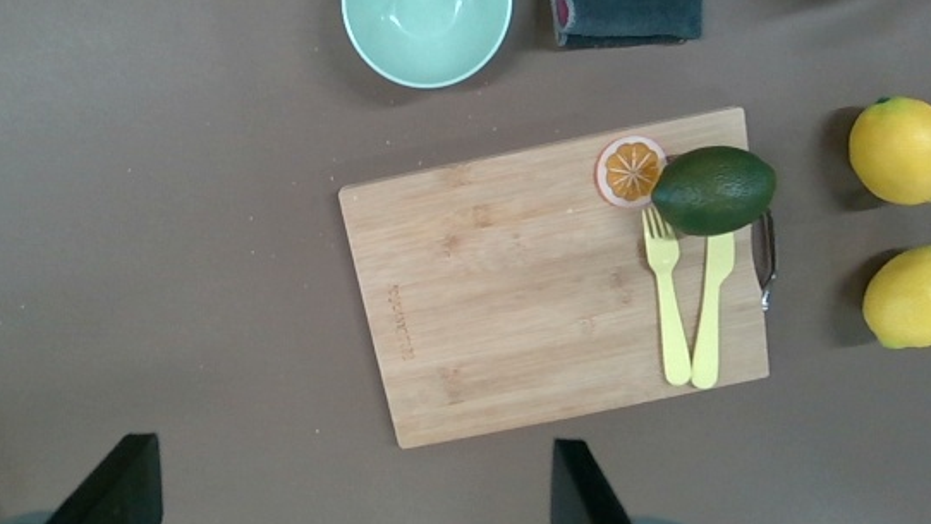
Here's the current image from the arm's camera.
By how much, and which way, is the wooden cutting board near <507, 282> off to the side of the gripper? 99 millimetres to the right
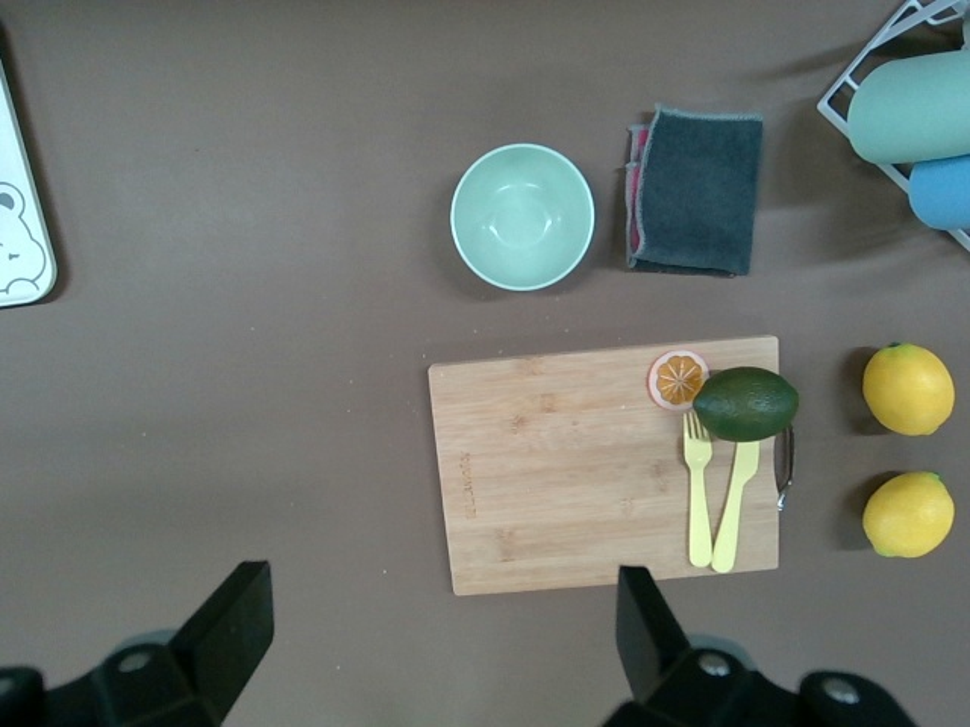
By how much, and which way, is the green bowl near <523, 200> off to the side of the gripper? 46 millimetres to the right
